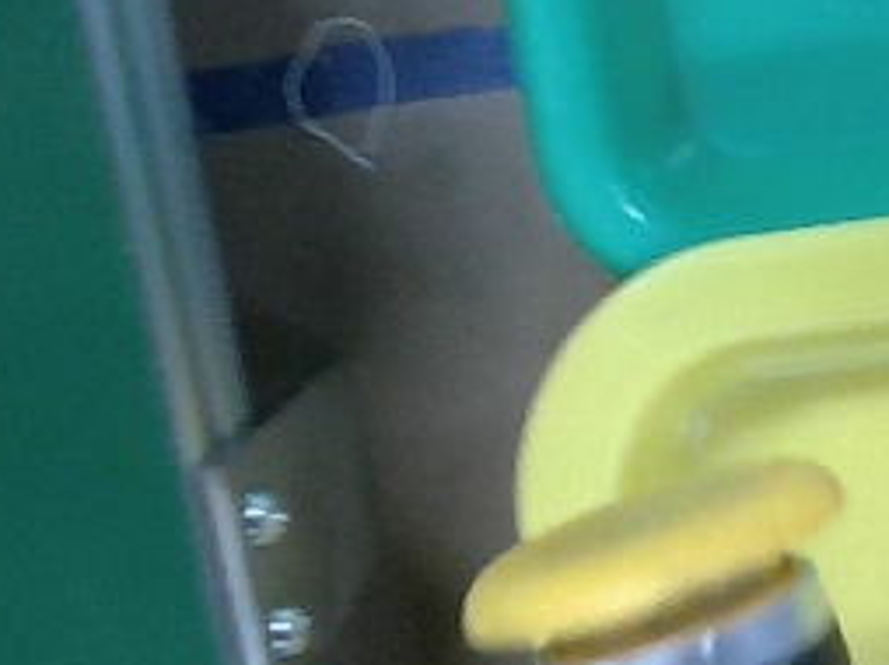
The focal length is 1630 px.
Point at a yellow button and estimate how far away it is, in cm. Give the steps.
Pixel: (645, 558)
Edge pixels: (466, 622), (841, 497)
Size in the image = sqrt((841 - 466)^2 + (622 - 497)^2) = 395 px
Actual size ≈ 3.8 cm
Distance = focal length * actual size / size in the image = 1630 * 3.8 / 395 = 15.7 cm
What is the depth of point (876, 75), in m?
0.244
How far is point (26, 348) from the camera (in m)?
0.188
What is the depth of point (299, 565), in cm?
21.4
